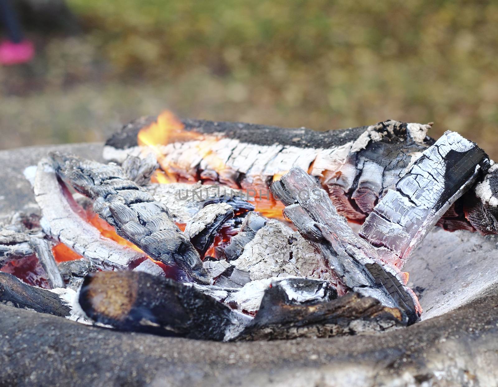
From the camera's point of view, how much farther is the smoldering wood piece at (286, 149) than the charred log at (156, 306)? 25.0 cm
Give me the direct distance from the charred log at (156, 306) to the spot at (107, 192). 21.7 cm
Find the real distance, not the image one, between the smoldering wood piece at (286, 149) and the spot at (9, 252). 33.2 cm
